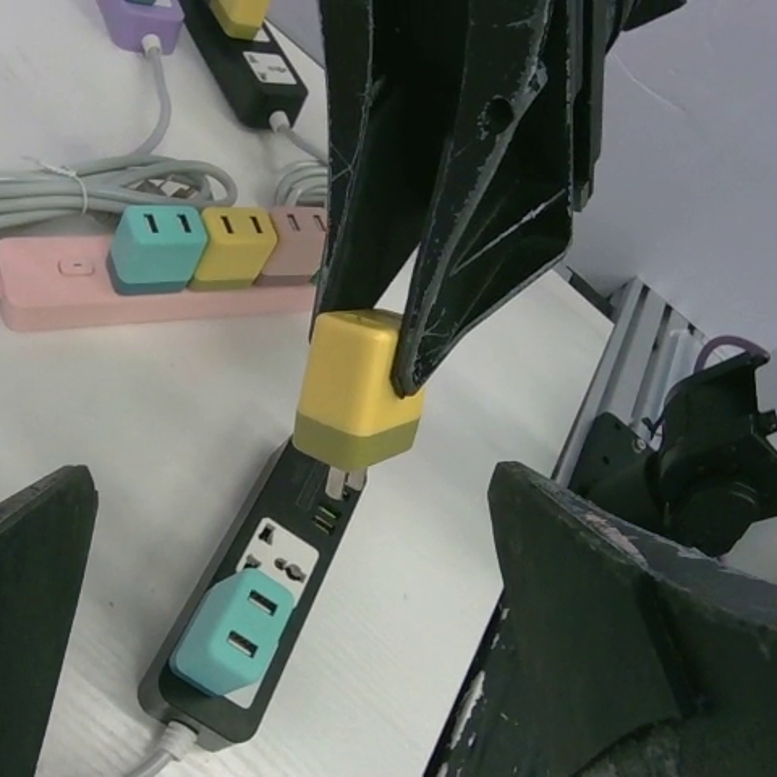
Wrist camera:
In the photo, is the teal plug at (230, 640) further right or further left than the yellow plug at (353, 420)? left
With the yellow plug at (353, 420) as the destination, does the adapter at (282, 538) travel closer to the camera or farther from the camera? closer
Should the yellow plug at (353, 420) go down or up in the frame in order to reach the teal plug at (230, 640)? down
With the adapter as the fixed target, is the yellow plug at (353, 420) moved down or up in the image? down
